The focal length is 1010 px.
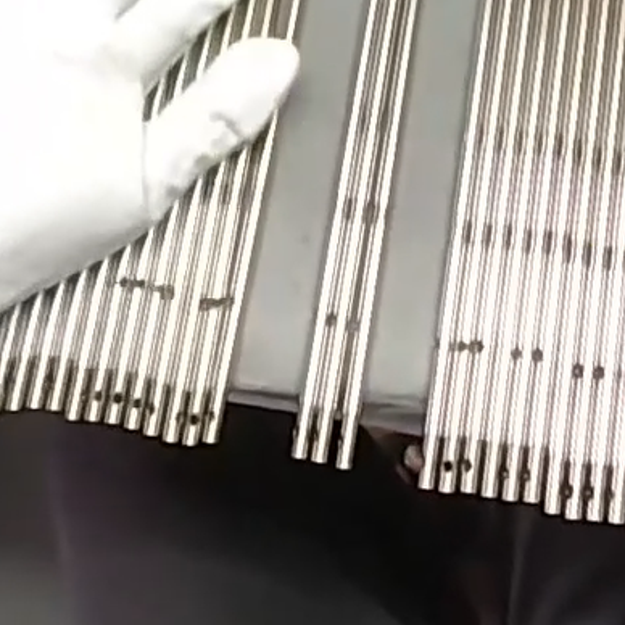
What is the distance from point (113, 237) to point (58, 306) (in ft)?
0.109

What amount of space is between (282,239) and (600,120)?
104 millimetres

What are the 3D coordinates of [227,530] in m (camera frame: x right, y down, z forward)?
(-0.044, 0.114, 0.535)

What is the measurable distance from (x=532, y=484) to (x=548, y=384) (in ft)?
0.096

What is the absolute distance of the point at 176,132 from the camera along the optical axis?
291 millimetres

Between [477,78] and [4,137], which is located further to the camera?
[477,78]

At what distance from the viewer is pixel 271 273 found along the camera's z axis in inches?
12.22

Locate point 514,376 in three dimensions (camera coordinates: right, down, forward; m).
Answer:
(0.059, 0.019, 0.297)

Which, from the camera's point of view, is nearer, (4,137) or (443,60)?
(4,137)

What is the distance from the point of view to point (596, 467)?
0.291 m

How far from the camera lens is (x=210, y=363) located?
11.94 inches

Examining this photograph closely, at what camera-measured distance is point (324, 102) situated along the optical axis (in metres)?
0.316

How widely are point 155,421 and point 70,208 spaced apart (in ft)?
0.222

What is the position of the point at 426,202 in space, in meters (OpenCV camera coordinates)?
(0.035, -0.034, 0.309)

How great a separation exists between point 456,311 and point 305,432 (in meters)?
0.058

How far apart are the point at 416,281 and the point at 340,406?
45 millimetres

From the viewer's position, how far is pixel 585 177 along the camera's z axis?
0.305 meters

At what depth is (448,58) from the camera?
0.316m

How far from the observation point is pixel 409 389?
0.303 metres

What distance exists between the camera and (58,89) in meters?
0.290
